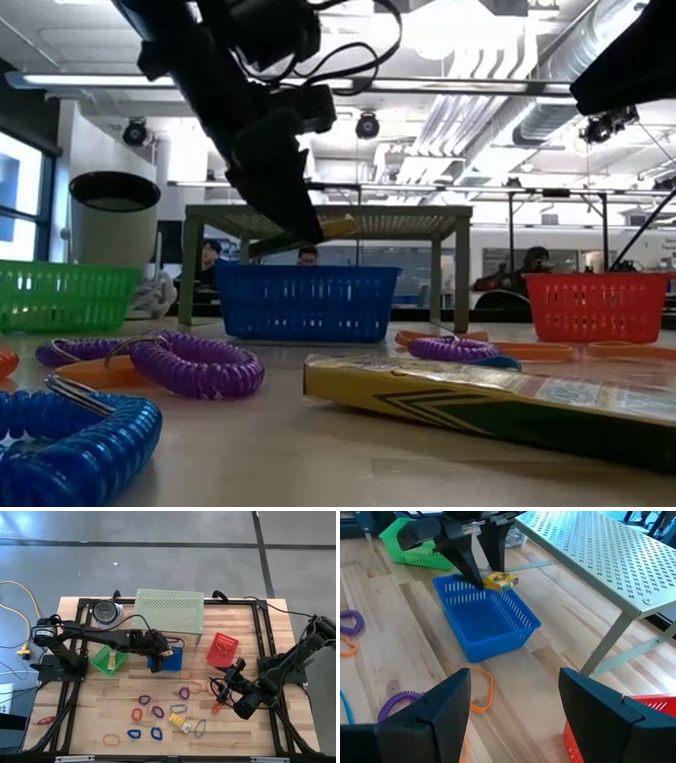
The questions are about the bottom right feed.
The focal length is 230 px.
how far left or right do the fingers have to go to be in line with the box seen at column 500, row 579
Report lengths in millimeters.

8 to the left

how about the box seen at column 500, row 579, up or down from the gripper's centerline in the gripper cam?

up

How far in front of the end effector tip, along its axis, is the box seen at column 500, row 579? Report lengths in millimeters.

207

